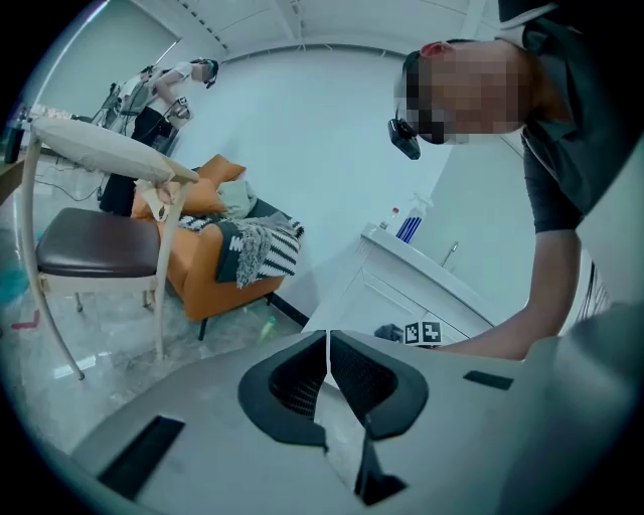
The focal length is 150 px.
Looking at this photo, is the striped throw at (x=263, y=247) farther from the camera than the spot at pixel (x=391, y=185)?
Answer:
No.
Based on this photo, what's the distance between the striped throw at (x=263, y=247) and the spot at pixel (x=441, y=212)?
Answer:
~124.7 centimeters.
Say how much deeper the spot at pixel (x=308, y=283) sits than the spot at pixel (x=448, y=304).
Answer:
~62.4 centimeters.
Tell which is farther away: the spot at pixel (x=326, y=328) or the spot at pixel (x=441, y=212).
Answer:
The spot at pixel (x=441, y=212).
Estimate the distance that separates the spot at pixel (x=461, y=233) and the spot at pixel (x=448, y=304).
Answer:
~89.0 centimeters.
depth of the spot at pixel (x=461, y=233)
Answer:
~95.2 centimeters.
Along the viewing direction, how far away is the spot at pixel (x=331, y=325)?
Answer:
~53.1 centimeters.
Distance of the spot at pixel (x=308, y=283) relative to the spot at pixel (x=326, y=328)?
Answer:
~54.4 centimeters.
